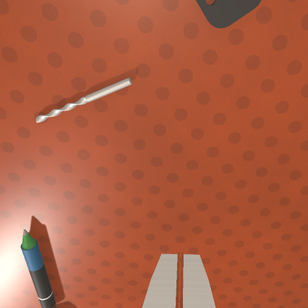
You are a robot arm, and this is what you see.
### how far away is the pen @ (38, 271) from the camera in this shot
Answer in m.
0.221 m

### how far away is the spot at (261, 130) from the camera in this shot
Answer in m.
0.158 m

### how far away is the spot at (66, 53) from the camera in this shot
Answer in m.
0.147 m

